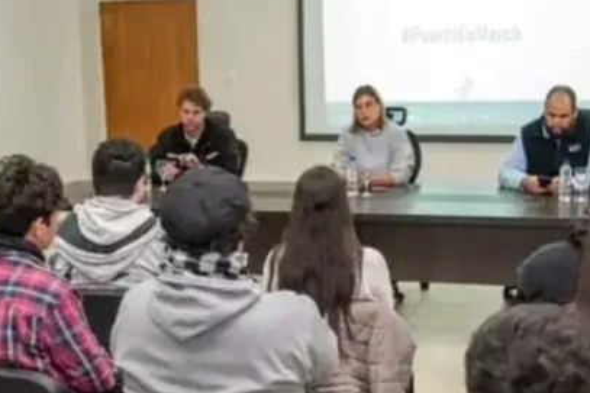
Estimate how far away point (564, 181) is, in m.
5.047
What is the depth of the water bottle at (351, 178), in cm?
549.2
